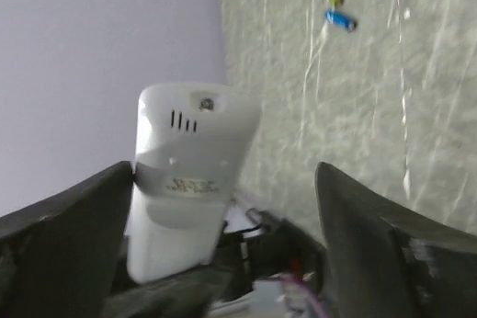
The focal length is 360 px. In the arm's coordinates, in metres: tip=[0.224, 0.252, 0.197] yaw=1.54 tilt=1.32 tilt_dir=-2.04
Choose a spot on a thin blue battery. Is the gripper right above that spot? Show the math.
Thin blue battery: at (335, 17)
Where the gripper would land: (223, 169)
Gap right in the picture ≈ -0.211 m, after correcting for the viewing angle (in raw pixels, the point is right of the landing spot)
Gap up in the picture ≈ 0.022 m
Picture right, in the arm's axes = (cos(yaw), sin(yaw)) = (cos(1.54), sin(1.54)) = (0.031, 1.000)
Picture up, in the arm's axes = (-sin(yaw), cos(yaw)) = (-1.000, 0.031)
Move = gap right · picture right + gap up · picture up = -0.211 · (0.031, 1.000) + 0.022 · (-1.000, 0.031) = (-0.029, -0.210) m
Target = tip + move = (0.224, 0.252) + (-0.029, -0.210) = (0.195, 0.042) m
Distance to move = √((-0.029)² + (-0.210)²) = 0.212 m
Lined up (within 0.02 m)? 0.212 ≥ 0.02, so no
